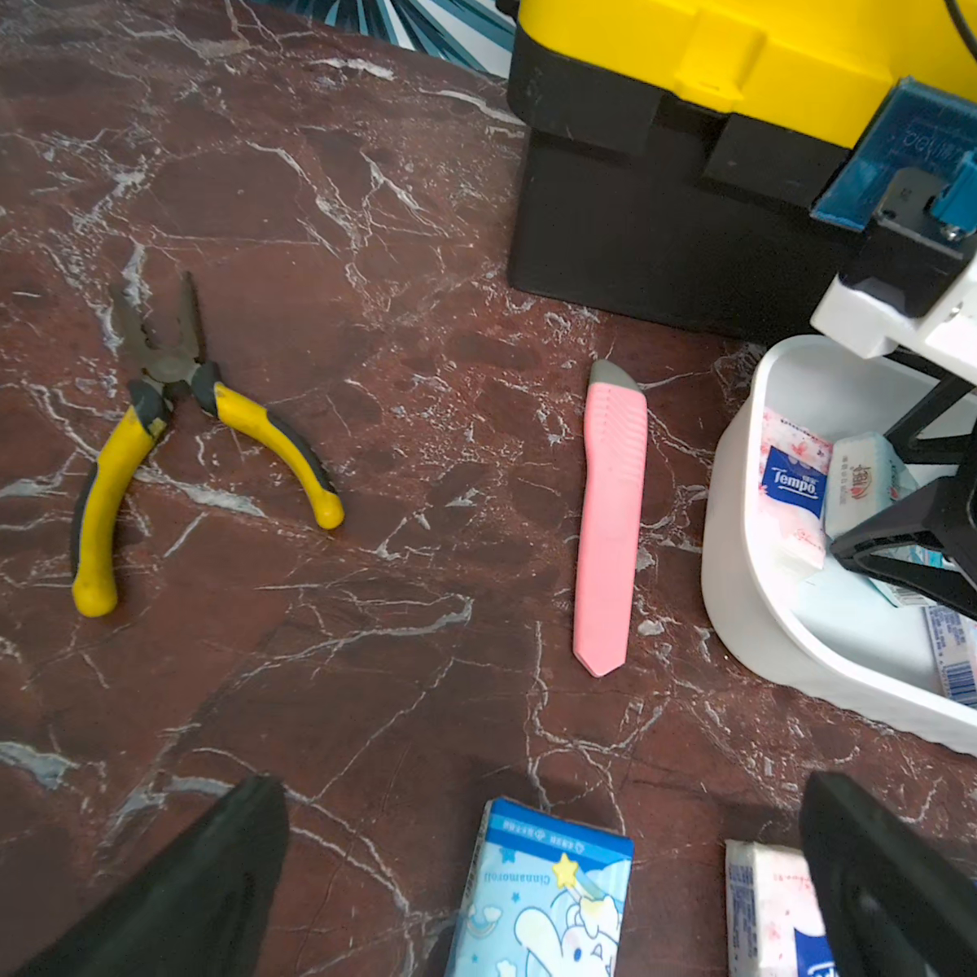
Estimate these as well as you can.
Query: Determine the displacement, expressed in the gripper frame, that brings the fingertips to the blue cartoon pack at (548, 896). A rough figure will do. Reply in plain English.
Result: Head 0.00 m right, 0.11 m down and 0.04 m forward.
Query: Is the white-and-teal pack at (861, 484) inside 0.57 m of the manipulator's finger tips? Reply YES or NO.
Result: YES
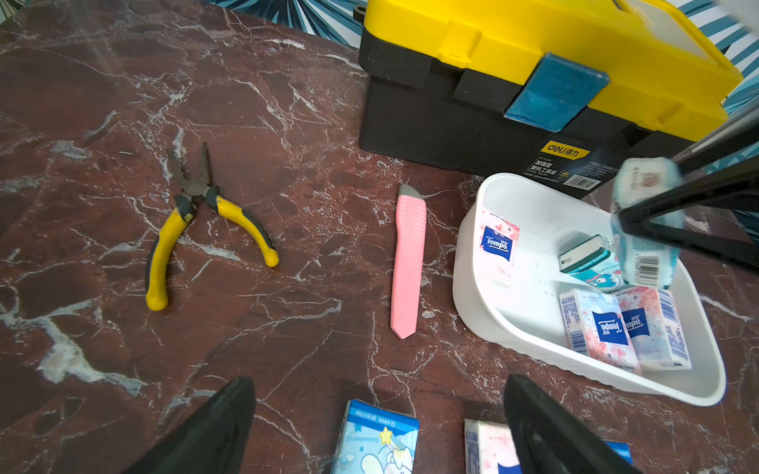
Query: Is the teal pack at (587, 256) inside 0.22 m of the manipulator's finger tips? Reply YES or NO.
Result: NO
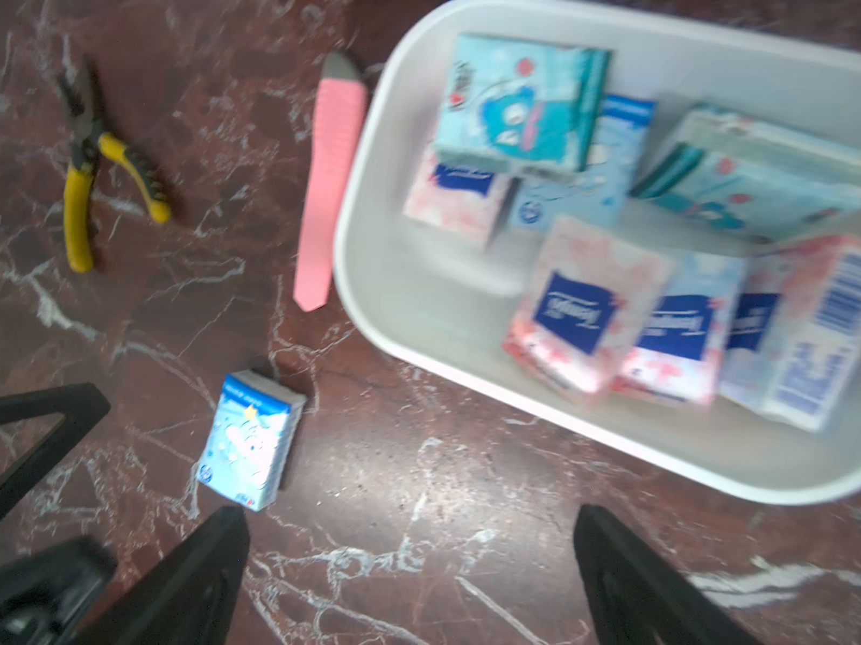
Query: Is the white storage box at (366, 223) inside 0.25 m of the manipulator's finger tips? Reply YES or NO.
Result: YES
